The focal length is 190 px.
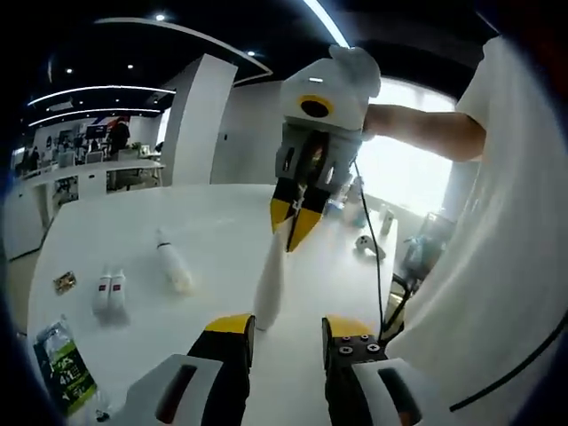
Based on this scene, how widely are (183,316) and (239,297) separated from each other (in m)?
0.11

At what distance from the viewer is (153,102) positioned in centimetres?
357.1

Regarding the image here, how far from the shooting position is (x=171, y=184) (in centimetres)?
224.0

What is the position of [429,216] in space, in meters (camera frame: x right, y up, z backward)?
(1.416, 0.157, -1.518)

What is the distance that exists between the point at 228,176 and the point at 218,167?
0.34 m

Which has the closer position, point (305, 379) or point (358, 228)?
point (305, 379)

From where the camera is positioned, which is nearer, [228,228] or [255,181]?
[228,228]

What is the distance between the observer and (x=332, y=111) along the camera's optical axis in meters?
0.12

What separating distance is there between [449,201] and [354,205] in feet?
5.92

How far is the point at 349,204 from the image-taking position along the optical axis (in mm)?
1012

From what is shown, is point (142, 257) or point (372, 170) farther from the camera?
point (372, 170)

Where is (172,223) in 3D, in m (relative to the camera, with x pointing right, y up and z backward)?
(-0.379, 0.030, -0.519)

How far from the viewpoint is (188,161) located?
2.31 m

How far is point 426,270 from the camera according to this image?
1234mm

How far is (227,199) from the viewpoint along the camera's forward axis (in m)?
0.91

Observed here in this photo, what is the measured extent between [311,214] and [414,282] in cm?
136.9

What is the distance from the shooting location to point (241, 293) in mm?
334

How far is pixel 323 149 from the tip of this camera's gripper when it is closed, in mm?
145

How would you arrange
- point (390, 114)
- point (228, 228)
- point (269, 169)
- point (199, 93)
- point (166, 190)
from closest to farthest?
point (390, 114)
point (228, 228)
point (166, 190)
point (199, 93)
point (269, 169)

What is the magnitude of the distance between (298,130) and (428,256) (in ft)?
5.21

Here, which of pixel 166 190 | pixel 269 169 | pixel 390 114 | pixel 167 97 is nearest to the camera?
pixel 390 114

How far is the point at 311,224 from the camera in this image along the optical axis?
0.18m

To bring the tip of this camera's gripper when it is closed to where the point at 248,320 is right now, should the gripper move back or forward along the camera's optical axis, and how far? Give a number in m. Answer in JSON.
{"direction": "back", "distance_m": 0.023}

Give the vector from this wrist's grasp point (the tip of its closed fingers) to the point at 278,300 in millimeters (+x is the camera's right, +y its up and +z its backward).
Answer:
(-11, -28, -83)

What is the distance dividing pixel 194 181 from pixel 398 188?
9.414 feet

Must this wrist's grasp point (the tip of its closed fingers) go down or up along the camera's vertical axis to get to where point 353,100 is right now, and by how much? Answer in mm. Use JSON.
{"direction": "up", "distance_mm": 149}

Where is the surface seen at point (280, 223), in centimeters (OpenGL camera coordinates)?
(-1.0, 0.9, -18.1)
